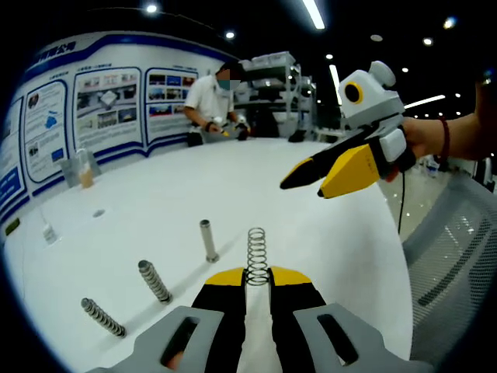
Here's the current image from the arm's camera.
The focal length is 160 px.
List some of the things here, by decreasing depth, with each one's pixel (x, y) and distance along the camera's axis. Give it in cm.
1. metal storage rack: [287, 92]; 181.3 cm
2. metal pin: [211, 256]; 19.0 cm

